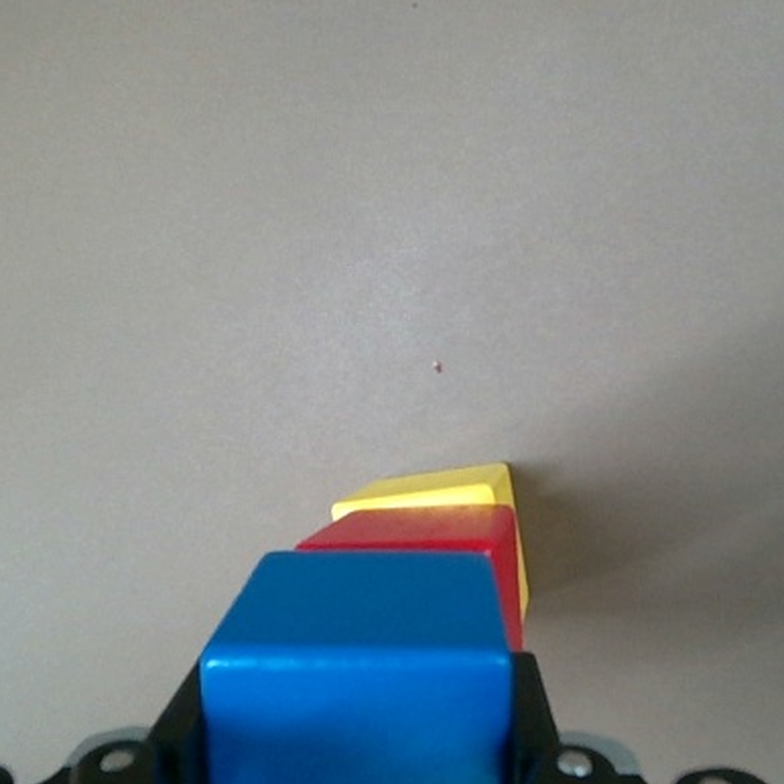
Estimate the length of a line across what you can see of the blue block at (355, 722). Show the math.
Real size: about 5.1 cm
Edge pixels: (208, 722), (508, 722)
Apparent size = 508 - 208 = 300 px
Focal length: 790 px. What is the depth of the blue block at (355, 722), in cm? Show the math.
Distance = focal length * real size / apparent size = 790 * 5.1 / 300 = 13.4 cm
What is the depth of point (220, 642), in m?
0.136
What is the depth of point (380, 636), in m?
0.139
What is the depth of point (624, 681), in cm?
27.2
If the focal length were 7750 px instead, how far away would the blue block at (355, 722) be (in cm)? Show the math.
Distance = focal length * real size / apparent size = 7750 * 5.1 / 300 = 131.8 cm
